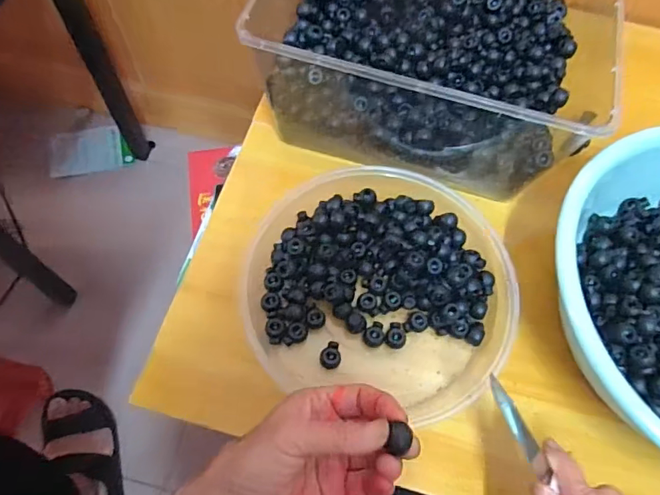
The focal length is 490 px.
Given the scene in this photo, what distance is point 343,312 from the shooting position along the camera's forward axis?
42.5cm

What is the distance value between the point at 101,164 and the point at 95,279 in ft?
0.828

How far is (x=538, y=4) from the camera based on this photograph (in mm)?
522

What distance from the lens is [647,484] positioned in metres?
0.412

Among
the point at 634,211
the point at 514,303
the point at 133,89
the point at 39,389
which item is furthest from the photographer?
the point at 133,89

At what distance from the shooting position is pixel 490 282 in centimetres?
42.9

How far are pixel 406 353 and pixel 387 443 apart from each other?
0.168m

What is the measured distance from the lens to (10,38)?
0.904 metres

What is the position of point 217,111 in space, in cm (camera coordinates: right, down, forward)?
(-26.2, -31.7, 115.2)

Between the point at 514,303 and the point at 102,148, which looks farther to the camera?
the point at 102,148

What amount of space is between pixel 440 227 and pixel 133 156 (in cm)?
85.3

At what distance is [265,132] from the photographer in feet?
1.749

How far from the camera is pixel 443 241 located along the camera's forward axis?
0.443 m

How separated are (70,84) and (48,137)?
0.407ft

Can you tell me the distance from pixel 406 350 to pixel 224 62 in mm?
878

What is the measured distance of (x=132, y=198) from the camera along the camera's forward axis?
1.103 m

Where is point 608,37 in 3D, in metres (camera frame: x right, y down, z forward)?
(0.332, -0.250, 0.588)

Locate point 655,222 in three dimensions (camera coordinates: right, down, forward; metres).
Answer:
(0.297, -0.023, 0.451)

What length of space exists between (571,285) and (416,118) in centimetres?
19.0

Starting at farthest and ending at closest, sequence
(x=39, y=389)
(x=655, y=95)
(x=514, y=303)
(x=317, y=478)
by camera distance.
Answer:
(x=39, y=389) > (x=655, y=95) > (x=514, y=303) > (x=317, y=478)

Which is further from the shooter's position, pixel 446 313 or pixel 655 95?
pixel 655 95

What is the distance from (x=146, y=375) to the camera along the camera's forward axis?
399 millimetres

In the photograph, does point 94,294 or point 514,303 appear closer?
point 514,303
